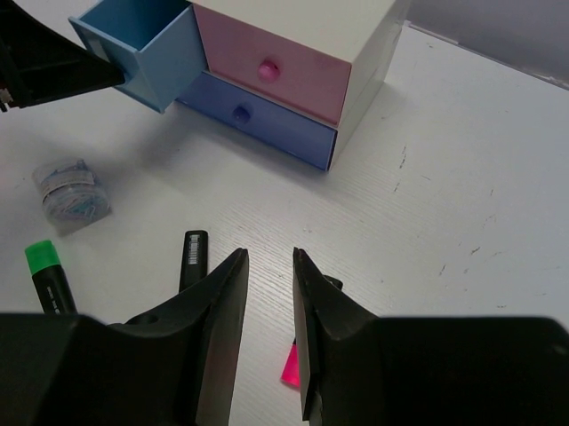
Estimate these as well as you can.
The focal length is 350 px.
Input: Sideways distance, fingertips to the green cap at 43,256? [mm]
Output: It comes to 239 mm to the left.
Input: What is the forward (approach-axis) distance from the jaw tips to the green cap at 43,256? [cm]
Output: 10.6 cm forward.
